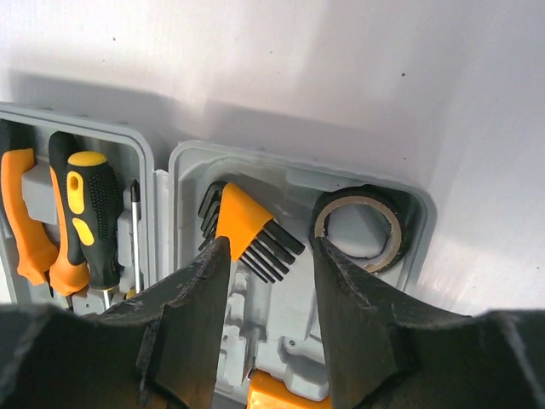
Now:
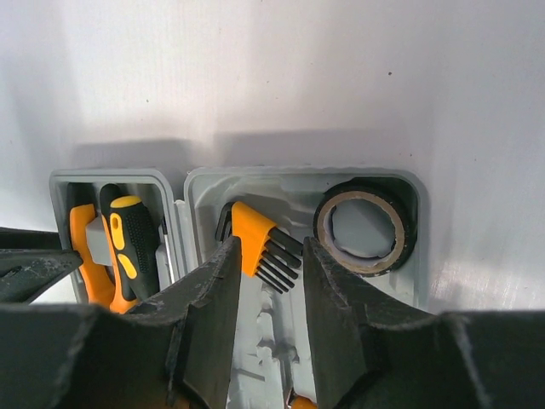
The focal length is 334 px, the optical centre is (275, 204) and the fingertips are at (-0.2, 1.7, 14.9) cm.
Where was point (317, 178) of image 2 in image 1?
[329, 178]
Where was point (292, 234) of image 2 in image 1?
[282, 225]
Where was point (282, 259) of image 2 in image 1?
[270, 249]
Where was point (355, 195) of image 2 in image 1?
[363, 200]
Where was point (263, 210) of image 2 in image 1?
[255, 194]
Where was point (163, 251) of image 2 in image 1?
[127, 219]
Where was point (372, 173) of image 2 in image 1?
[387, 184]
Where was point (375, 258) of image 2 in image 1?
[363, 259]
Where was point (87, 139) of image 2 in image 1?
[21, 66]
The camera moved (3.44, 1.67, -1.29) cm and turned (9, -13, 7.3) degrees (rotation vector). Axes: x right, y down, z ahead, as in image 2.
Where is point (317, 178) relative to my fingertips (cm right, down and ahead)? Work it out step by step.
In image 1: (329, 178)
Lens distortion: small
With the camera's turn undone = (329, 178) rotated by (-9, 13, -7.3) degrees = (410, 219)
Shift in x = 410 - 317 = 93 px
Pixels from centre = 410 - 275 = 135 px
Depth = (focal length * move right - pixels from centre * move ahead) / shift = (334 * 3.44 - 135 * (-1.29)) / 93 = (1148.96 - (-174.15)) / 93 = 1323.11 / 93 = 14.2 cm
Right of the camera = (x - centre x) * depth / focal length = (317 - 275) * 14.2 / 334 = 1.8 cm
Down from the camera = (y - centre y) * depth / focal length = (178 - 204) * 14.2 / 334 = -1.1 cm
From the fingertips = (right, down, depth) - fingertips = (1.8, -1.1, 14.2) - (-0.2, 1.7, 14.9) = (2.0, -2.8, -0.7) cm
Between the fingers? no
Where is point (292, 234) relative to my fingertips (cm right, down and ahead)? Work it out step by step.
In image 1: (282, 225)
Lens distortion: small
With the camera's turn undone = (282, 225) rotated by (-9, 13, -7.3) degrees = (367, 274)
Shift in x = 367 - 292 = 75 px
Pixels from centre = 367 - 275 = 92 px
Depth = (focal length * move right - pixels from centre * move ahead) / shift = (334 * 3.44 - 92 * (-1.29)) / 75 = (1148.96 - (-118.68)) / 75 = 1267.64 / 75 = 16.9 cm
Right of the camera = (x - centre x) * depth / focal length = (292 - 275) * 16.9 / 334 = 0.9 cm
Down from the camera = (y - centre y) * depth / focal length = (234 - 204) * 16.9 / 334 = 1.5 cm
From the fingertips = (right, down, depth) - fingertips = (0.9, 1.5, 16.9) - (-0.2, 1.7, 14.9) = (1.1, -0.2, 2.0) cm
Between the fingers? maybe
